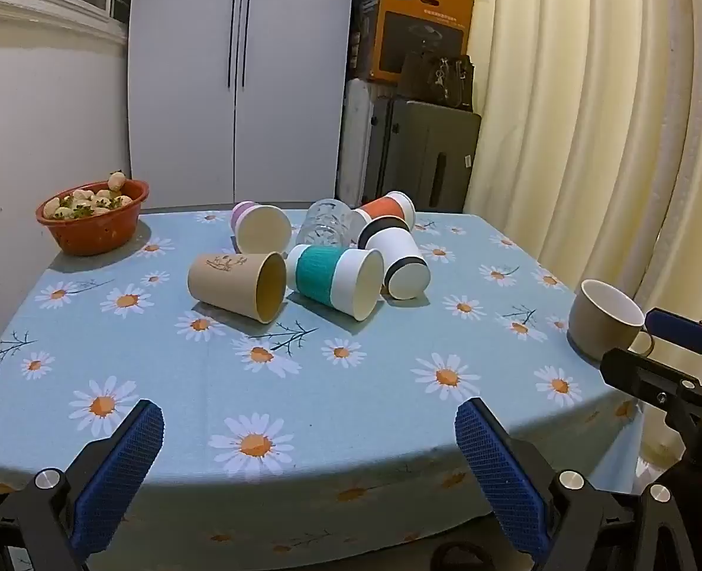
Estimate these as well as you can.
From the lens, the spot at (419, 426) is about 27.4 cm away.
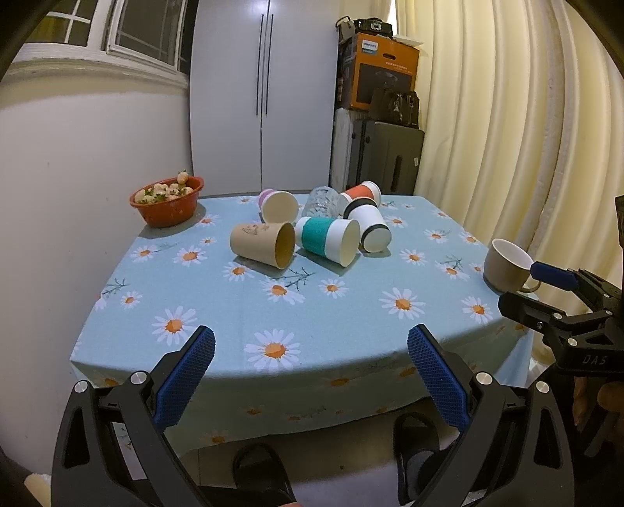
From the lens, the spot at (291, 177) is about 168.9 cm away.
